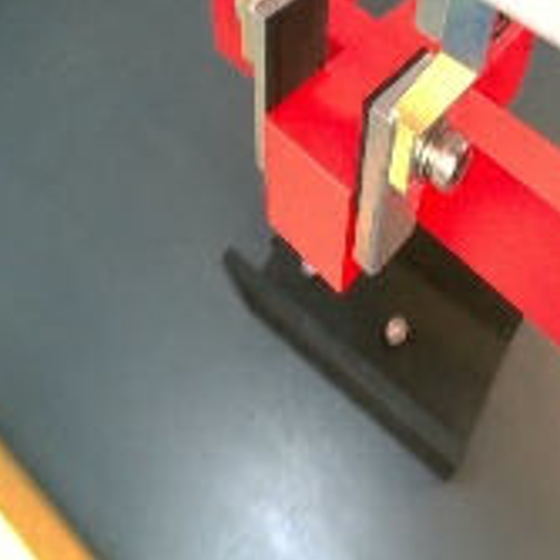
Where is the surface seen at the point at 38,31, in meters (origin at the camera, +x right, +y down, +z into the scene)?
(-0.166, -0.128, 0.367)

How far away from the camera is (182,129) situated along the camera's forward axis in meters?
0.323

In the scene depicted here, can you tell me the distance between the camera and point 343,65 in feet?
0.527

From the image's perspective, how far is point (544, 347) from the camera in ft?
0.818

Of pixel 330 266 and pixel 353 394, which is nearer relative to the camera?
pixel 330 266

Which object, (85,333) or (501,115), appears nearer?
(501,115)

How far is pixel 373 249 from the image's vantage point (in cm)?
13.7

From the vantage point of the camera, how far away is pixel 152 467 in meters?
0.268

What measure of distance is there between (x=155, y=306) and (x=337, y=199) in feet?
0.580

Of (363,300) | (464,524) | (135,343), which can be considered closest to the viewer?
(464,524)

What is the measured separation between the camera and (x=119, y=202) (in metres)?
0.316

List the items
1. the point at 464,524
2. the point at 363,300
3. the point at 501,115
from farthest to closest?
1. the point at 363,300
2. the point at 464,524
3. the point at 501,115

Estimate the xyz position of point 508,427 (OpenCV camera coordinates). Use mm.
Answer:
(108, 52, 242)

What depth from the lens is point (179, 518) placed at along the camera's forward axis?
0.258m

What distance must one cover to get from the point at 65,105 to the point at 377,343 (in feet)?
0.762

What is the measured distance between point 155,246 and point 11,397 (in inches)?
3.96

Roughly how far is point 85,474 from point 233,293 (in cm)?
10.4

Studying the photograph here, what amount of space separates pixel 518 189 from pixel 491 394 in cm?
13.0

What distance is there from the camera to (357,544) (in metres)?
0.240

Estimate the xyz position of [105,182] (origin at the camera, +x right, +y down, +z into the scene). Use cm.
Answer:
(-10.5, -4.4, 32.2)

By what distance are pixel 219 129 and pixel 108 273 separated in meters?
0.091

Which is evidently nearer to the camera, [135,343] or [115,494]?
[115,494]

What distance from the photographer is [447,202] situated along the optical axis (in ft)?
0.508
